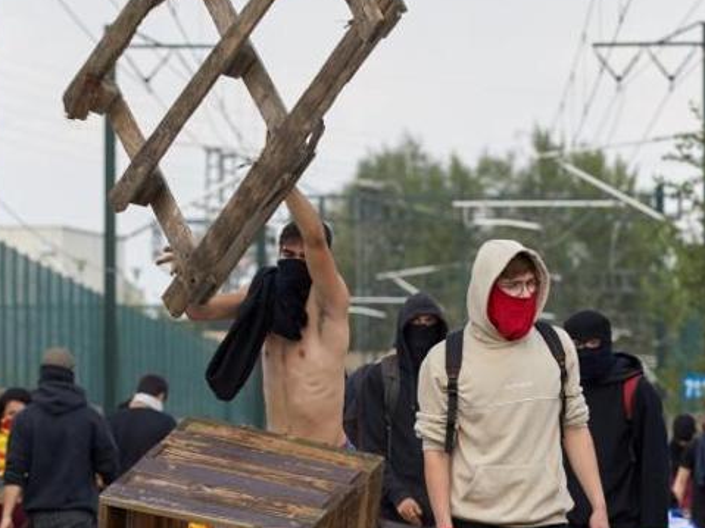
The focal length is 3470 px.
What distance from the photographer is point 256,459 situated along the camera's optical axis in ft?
28.6

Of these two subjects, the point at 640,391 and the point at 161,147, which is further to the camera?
the point at 640,391

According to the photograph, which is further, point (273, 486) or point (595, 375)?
point (595, 375)

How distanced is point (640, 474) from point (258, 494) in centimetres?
507

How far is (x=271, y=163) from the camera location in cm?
1011

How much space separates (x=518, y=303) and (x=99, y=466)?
21.2 feet

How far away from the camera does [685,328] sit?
63314 millimetres

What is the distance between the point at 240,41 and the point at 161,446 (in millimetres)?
1924

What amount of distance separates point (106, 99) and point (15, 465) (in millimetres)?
7539

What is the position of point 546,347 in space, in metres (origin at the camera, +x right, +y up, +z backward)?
(0.69, -0.30, -12.30)

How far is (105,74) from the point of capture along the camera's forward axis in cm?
1066

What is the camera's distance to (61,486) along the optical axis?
1796 centimetres

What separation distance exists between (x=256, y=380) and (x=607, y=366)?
39.8m

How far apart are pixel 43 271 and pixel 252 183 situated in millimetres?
39126

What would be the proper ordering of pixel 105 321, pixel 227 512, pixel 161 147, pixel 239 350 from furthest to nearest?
1. pixel 105 321
2. pixel 239 350
3. pixel 161 147
4. pixel 227 512

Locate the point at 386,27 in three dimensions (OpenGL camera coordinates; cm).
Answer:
(10, 68, -988)

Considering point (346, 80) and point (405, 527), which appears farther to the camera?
point (405, 527)

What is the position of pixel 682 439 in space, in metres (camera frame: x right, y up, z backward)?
(2.48, -1.32, -26.01)

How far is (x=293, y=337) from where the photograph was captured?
12794mm

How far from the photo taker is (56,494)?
707 inches

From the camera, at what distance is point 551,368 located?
12205 mm

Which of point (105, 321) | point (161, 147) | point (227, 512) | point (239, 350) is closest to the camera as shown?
point (227, 512)

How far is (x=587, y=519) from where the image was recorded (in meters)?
13.1
